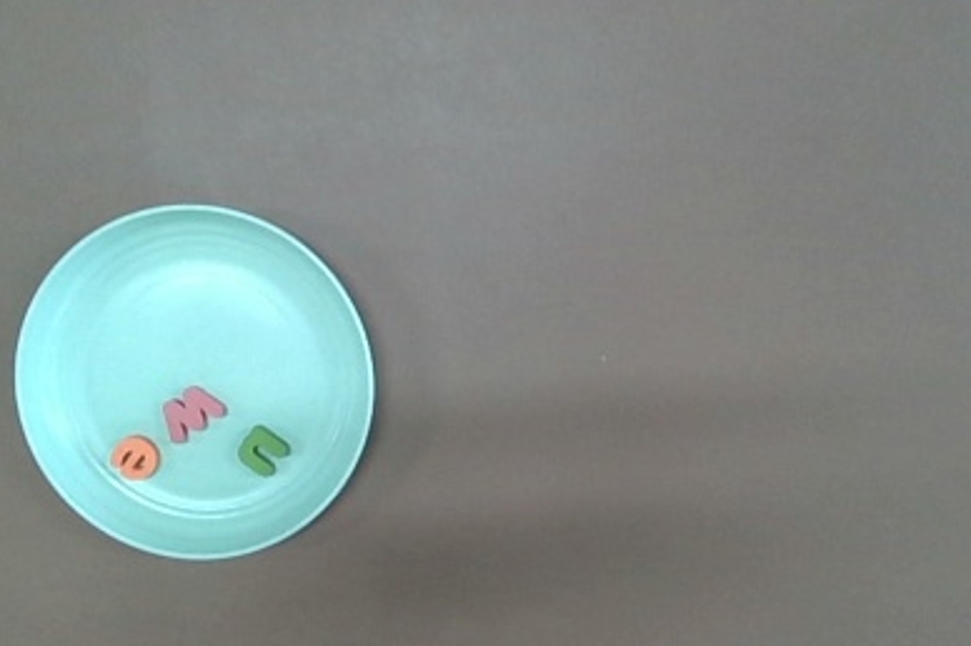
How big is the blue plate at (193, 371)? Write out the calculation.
Real span ≈ 19.7 cm
Edge pixels: (16, 381), (371, 381)
Span in pixels = 371 − 16 = 355 px
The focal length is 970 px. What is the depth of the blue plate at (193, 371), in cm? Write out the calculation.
Distance = focal length × real span / span in pixels = 970 × 19.7 / 355 = 53.8 cm
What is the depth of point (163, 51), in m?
0.533
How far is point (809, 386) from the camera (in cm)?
55.5
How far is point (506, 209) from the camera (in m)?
0.543
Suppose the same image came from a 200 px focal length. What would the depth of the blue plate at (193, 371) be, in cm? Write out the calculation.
Distance = focal length × real span / span in pixels = 200 × 19.7 / 355 = 11.1 cm
